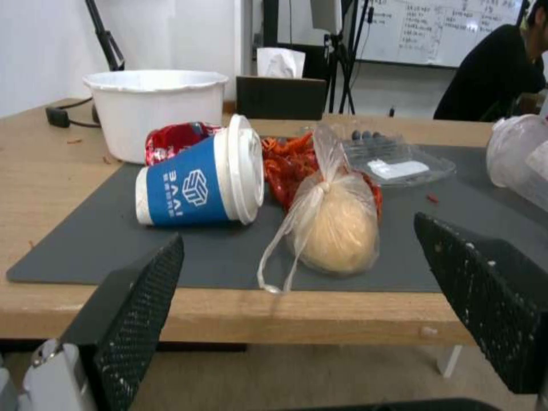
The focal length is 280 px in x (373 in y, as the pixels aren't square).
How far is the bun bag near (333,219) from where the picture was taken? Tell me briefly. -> Approximately 24.8 centimetres.
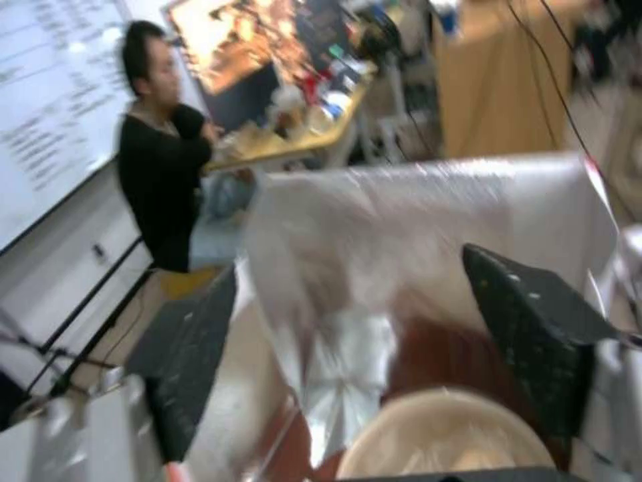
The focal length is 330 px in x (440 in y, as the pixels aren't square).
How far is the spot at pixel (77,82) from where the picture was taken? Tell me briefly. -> Approximately 201.6 centimetres.
